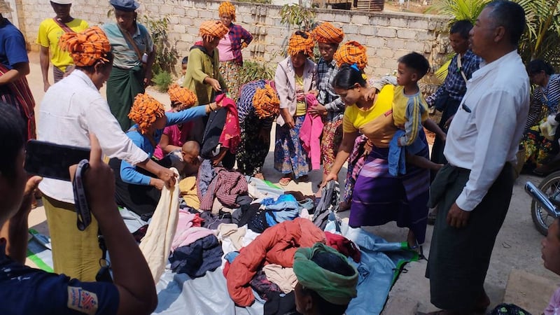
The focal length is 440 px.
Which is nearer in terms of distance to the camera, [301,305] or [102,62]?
[301,305]

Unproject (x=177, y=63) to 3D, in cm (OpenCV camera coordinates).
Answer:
(-248, -228, 1059)

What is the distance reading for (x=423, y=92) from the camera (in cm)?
773

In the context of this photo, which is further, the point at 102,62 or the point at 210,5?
the point at 210,5

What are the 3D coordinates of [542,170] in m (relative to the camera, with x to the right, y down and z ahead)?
(3.31, 0.16, 5.52)

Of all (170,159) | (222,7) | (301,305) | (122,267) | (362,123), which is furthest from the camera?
(222,7)

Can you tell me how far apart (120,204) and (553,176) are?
440 cm

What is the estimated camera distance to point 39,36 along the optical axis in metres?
5.09

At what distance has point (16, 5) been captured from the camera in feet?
43.2

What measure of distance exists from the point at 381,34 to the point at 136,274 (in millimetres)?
7511

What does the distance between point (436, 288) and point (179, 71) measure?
9.18m

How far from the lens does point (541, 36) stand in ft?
19.9

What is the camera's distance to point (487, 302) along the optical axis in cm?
286

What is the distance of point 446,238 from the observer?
2.54 meters

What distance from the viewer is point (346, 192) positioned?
14.7 feet

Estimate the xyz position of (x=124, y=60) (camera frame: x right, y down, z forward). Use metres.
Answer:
(-1.78, -1.12, 5.04)

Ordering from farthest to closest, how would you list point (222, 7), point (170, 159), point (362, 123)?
point (222, 7) > point (170, 159) > point (362, 123)

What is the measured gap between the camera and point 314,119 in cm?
505

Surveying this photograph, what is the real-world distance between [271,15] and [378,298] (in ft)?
23.1

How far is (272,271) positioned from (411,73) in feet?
6.08

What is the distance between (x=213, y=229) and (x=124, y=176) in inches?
37.0

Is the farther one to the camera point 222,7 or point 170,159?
point 222,7

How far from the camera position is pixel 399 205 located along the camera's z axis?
3.89m
